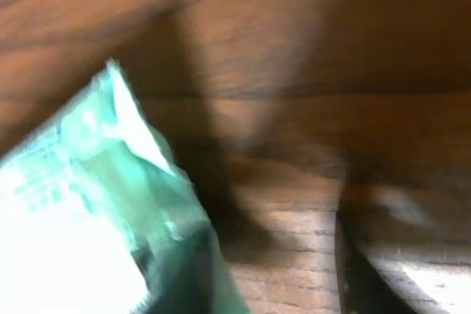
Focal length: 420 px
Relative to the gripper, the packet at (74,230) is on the left.
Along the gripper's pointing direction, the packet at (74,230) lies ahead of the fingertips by 15 millimetres.
